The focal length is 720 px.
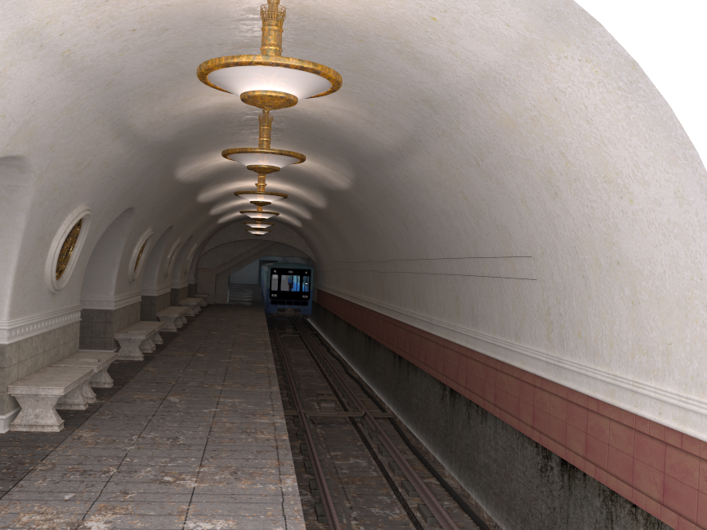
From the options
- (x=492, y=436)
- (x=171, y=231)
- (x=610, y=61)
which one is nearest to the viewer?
(x=610, y=61)

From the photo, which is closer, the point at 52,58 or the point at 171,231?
the point at 52,58

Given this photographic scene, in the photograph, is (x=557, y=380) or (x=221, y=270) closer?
(x=557, y=380)

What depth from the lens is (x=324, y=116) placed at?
9392 millimetres

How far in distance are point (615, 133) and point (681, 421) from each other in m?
1.99

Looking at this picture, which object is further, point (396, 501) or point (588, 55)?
point (396, 501)

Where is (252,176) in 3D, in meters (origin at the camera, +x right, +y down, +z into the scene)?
(-2.34, -2.05, 16.81)

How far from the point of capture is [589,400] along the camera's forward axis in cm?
631

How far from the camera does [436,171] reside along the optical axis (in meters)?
8.70

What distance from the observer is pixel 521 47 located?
16.2 feet

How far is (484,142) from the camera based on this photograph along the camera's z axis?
22.4 feet

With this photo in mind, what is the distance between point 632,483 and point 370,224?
32.9 feet

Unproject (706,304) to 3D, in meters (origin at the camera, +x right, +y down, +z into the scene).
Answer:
(2.22, 0.25, 4.63)

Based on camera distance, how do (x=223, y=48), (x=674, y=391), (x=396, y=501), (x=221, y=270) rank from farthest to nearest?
(x=221, y=270) → (x=396, y=501) → (x=223, y=48) → (x=674, y=391)

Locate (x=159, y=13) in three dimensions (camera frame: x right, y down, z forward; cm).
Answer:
(-148, -192, 551)

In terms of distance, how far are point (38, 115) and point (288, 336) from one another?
85.4ft

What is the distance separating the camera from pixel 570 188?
5873 millimetres

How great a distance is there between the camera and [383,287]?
16259 mm

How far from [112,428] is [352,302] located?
13.5 metres

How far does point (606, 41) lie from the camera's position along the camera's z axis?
4.21 meters

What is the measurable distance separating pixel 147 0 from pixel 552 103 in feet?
9.84

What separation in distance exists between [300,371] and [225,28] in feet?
52.3

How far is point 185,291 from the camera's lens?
28225mm
